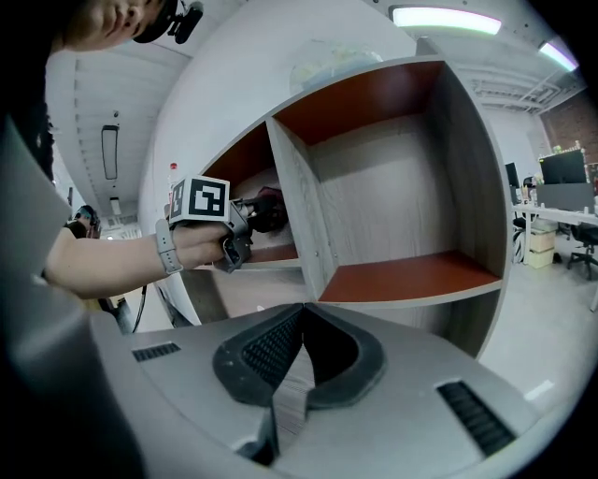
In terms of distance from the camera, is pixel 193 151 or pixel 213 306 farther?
pixel 213 306

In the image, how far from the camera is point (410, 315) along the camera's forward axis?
241mm

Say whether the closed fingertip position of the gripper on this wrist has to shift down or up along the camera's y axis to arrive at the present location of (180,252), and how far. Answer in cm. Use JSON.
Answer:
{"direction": "up", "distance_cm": 2.9}

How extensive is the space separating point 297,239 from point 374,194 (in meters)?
0.17

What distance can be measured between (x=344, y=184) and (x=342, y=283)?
0.605ft

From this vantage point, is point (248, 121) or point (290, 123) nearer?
point (290, 123)

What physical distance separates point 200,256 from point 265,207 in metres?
0.15

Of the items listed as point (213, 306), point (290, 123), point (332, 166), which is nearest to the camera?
point (290, 123)

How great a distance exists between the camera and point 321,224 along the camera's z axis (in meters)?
0.25

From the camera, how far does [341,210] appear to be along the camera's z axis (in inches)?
10.86

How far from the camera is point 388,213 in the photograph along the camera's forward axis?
0.24 metres

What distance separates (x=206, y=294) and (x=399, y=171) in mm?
822

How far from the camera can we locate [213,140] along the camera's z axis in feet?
1.34

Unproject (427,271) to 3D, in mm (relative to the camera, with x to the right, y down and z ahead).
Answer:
(182, 52, 163)

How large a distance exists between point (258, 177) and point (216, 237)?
0.22 m

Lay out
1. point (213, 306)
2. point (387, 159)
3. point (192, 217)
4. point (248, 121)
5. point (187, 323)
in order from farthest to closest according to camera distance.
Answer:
point (187, 323), point (213, 306), point (248, 121), point (387, 159), point (192, 217)

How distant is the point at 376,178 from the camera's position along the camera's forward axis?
0.764ft

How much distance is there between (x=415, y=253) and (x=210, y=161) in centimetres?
43.6

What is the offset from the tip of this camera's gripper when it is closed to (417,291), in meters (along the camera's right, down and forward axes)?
(0.144, 0.013, 0.029)

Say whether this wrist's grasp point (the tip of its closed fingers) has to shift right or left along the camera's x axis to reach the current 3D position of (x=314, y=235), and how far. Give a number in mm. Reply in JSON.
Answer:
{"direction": "right", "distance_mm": 25}

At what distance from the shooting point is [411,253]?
227 mm

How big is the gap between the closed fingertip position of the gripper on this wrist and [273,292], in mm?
345

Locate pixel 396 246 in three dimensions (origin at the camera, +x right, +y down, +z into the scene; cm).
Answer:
(17.8, 2.0, 23.8)

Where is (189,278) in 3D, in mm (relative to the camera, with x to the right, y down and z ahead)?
(-502, 188, 515)

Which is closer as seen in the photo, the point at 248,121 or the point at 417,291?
the point at 417,291

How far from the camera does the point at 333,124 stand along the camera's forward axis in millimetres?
208

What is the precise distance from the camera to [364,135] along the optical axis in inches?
8.75
